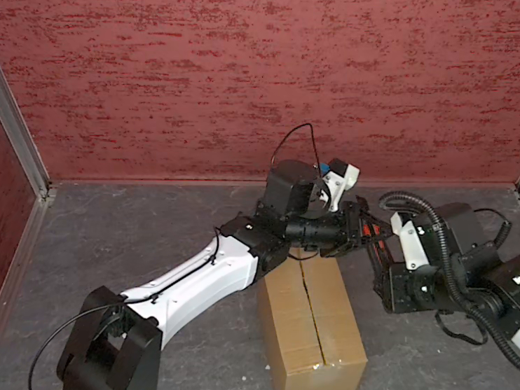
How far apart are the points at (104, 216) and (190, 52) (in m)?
0.430
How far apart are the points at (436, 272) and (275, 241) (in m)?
0.204
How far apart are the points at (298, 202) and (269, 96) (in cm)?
43.9
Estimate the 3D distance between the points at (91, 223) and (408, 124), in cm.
74.3
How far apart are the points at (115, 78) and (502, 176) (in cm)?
93.4
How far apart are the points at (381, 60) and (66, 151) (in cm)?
74.1
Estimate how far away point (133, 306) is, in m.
0.530
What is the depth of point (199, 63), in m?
1.001
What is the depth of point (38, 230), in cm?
117.2
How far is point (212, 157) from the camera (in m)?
1.206
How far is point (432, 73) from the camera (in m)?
1.022
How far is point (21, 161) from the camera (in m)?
1.180
